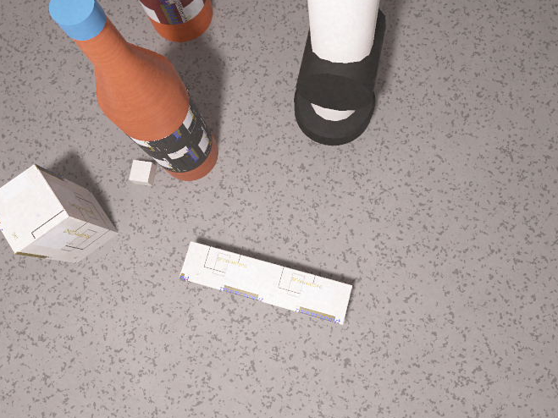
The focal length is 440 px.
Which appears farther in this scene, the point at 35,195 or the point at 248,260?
the point at 248,260

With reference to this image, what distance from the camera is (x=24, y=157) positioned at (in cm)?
58.7

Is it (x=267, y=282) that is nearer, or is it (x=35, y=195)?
(x=35, y=195)

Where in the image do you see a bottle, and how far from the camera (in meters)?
(138, 89), 0.356 meters

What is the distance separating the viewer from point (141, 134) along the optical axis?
0.405 meters

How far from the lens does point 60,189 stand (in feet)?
1.541

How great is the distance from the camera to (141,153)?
0.579m

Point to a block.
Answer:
(142, 173)

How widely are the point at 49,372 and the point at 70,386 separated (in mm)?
32

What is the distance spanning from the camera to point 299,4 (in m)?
0.610

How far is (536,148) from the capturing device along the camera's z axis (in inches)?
21.69

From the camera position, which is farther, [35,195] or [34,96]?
[34,96]

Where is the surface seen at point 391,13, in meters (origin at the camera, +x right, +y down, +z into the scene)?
(0.156, -0.270, 0.599)

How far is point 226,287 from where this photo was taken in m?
0.504

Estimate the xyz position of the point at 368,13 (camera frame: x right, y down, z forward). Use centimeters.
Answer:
(7.2, -15.6, 34.6)

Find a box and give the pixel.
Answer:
[267,282]

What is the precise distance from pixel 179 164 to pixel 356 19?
0.254 metres

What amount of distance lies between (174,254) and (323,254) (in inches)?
7.40

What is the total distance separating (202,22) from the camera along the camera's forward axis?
0.592 m

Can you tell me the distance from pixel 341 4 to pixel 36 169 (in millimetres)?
342
